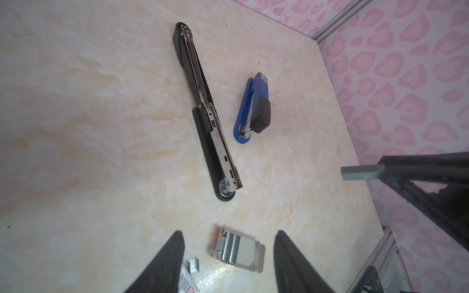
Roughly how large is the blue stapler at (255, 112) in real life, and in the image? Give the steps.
Real span ≈ 13.6 cm
Endpoints: (247, 142), (265, 77)
Span in the image = sqrt((265 - 247)^2 + (142 - 77)^2) = 67 px
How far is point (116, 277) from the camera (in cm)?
17.8
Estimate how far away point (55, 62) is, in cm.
19.7
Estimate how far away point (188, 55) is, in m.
0.274
